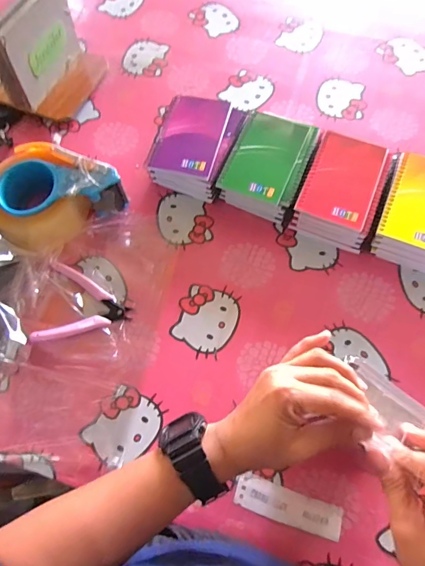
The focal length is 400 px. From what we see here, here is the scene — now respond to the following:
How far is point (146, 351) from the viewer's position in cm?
47.0

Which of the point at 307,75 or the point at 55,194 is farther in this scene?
the point at 307,75

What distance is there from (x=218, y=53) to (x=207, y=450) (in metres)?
0.616

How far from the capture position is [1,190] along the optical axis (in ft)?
1.638

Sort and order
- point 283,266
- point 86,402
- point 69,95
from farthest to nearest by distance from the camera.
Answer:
point 69,95, point 283,266, point 86,402

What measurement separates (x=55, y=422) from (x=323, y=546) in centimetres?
30.5

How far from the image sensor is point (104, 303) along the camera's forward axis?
1.598 ft

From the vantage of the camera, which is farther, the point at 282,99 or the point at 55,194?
the point at 282,99

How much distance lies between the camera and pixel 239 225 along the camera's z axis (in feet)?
1.757

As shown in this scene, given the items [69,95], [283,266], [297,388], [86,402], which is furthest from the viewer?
[69,95]

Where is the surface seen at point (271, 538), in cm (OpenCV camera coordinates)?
(5.9, 25.6, 40.2)

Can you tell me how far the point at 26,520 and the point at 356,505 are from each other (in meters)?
0.313

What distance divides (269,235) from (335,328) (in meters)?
0.143

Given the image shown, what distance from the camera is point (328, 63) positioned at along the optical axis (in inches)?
25.60

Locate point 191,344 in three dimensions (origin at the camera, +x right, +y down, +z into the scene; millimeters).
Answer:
(-25, 73, 474)

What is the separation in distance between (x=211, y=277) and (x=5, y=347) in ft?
0.854

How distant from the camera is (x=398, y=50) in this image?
26.13 inches

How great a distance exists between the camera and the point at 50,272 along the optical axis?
50.8 centimetres

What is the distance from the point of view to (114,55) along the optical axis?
65.5 cm

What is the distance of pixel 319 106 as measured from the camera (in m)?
0.615

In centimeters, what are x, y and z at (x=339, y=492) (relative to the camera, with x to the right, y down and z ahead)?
(13.0, 21.5, 41.7)

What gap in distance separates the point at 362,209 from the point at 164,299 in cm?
26.1
